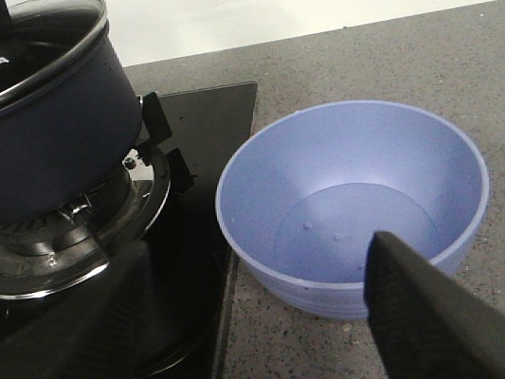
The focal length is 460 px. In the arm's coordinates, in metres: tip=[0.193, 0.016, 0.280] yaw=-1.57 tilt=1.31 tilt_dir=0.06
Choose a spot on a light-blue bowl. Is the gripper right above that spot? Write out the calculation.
Light-blue bowl: pixel (343, 171)
Going straight down, the gripper lands: below the picture
Offset right in the picture ~ 0.033 m
Offset up in the picture ~ 0.180 m
Picture right, in the arm's axes = (cos(yaw), sin(yaw)) = (cos(-1.57), sin(-1.57)) = (0.001, -1.000)
Picture up, in the arm's axes = (-sin(yaw), cos(yaw)) = (1.000, 0.001)
Move = offset right * picture right + offset up * picture up = 0.033 * (0.001, -1.000) + 0.180 * (1.000, 0.001) = (0.180, -0.033) m
Goal = tip + move = (0.193, 0.016) + (0.180, -0.033) = (0.373, -0.017) m
Length of the move = sqrt(0.180**2 + (-0.033)**2) = 0.183 m
Lined up (within 0.02 m)? 0.183 >= 0.02, so no
